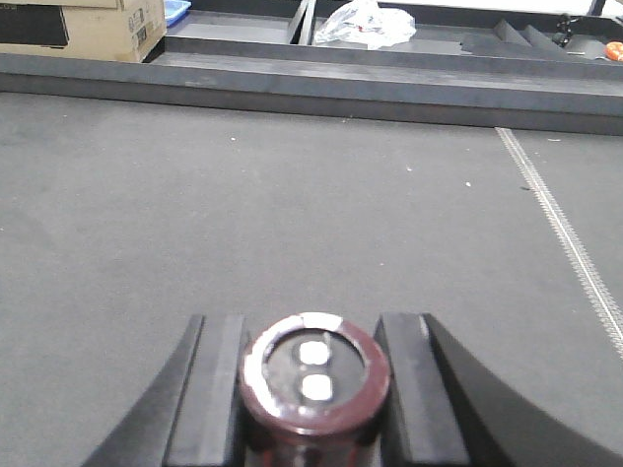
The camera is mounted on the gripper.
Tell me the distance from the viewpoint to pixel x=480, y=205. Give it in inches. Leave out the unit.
27.9
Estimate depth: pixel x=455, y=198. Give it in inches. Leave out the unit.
28.4
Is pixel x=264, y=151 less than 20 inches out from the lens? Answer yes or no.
No
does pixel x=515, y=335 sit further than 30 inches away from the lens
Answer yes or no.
No
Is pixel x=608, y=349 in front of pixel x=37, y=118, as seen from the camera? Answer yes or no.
Yes
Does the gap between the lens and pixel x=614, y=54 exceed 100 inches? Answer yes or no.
No
